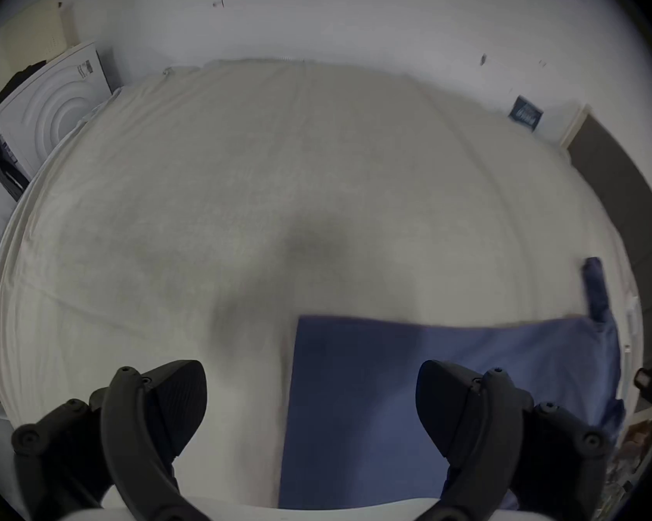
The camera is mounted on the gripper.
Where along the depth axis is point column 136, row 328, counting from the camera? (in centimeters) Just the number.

12.3

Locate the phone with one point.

Can't see any phone

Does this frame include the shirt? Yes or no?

Yes

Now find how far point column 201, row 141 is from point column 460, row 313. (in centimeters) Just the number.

33.5

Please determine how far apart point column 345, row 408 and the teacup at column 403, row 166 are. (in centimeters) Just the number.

Can't see any teacup

